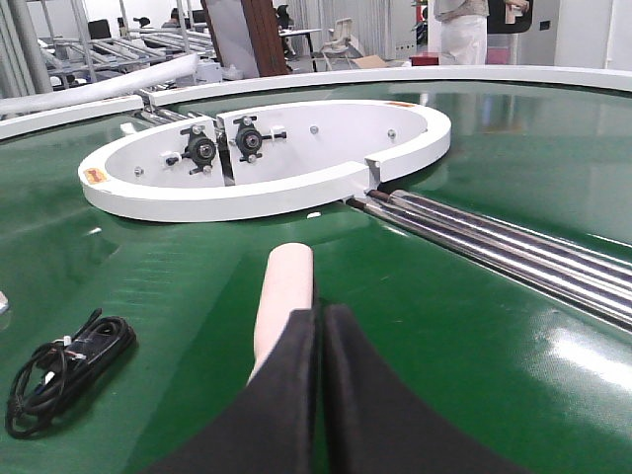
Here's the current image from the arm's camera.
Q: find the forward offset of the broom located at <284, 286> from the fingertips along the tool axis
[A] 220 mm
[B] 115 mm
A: [A]
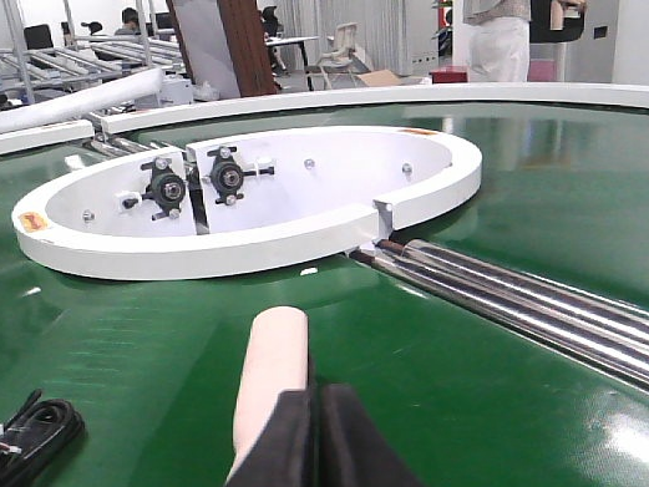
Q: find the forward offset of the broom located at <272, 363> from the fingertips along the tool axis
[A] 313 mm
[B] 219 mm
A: [B]
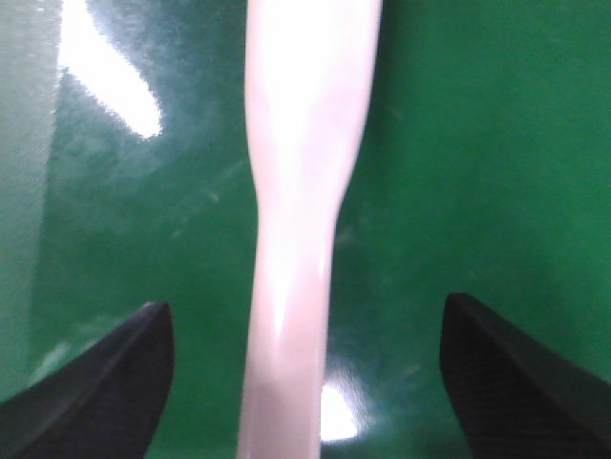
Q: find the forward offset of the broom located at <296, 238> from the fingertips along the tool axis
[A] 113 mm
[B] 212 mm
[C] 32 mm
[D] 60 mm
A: [C]
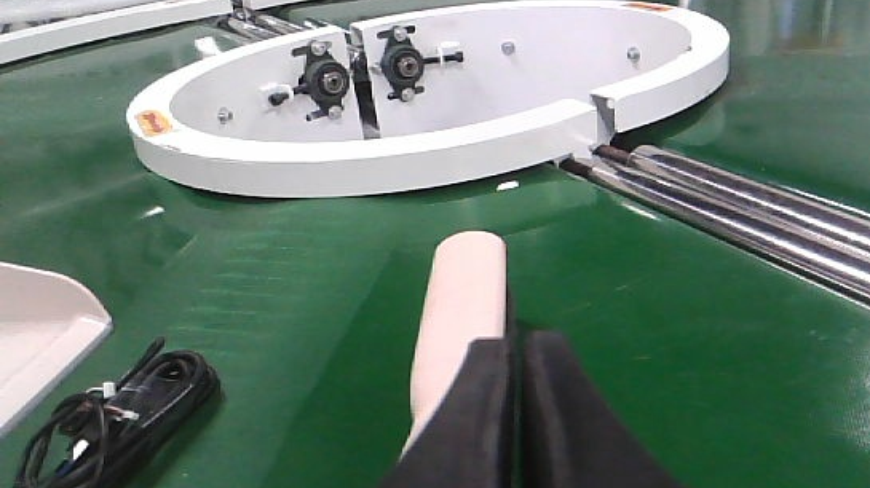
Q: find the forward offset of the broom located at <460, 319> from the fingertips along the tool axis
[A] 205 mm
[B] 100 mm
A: [A]
